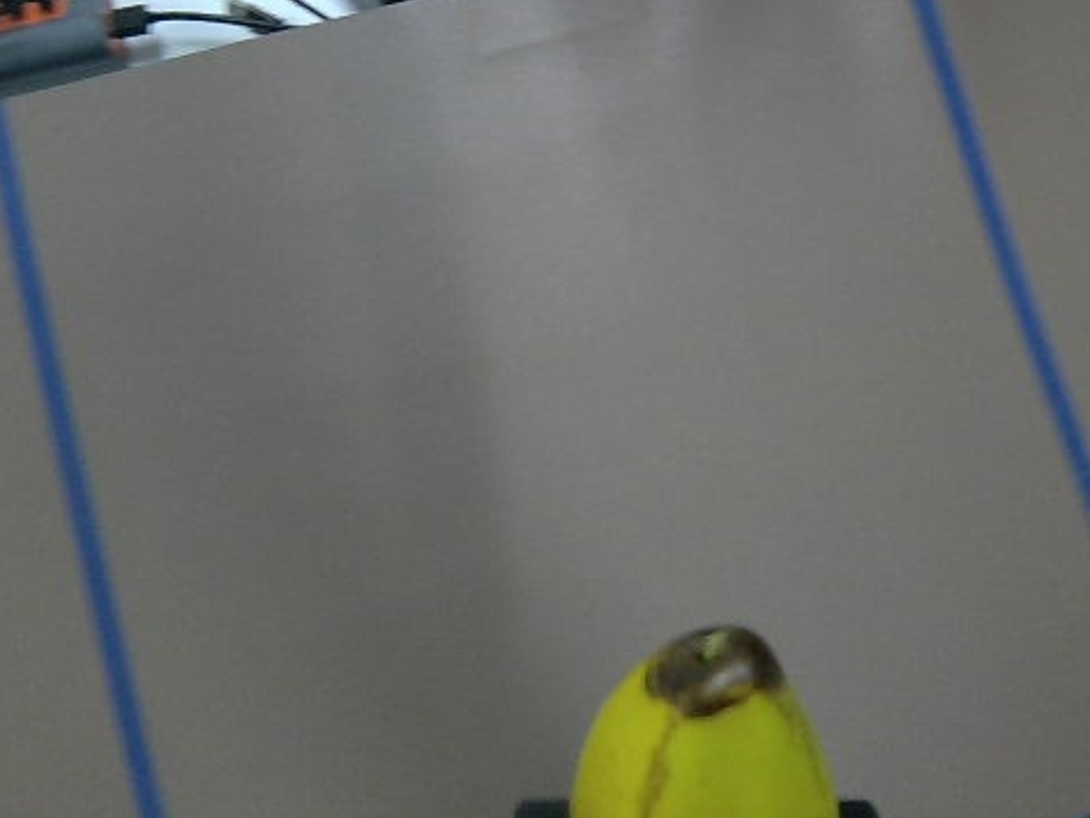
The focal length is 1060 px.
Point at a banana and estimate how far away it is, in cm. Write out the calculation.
Position in the image: (701, 745)
Edge pixels: (591, 731), (812, 731)
Span in the image = 812 - 591 = 221 px
Physical span ≈ 2.9 cm
Depth = focal length * physical span / span in the image = 1060 * 2.9 / 221 = 13.9 cm
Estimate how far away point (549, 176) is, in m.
0.426
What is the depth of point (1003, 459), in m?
0.398
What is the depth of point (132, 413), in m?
0.424
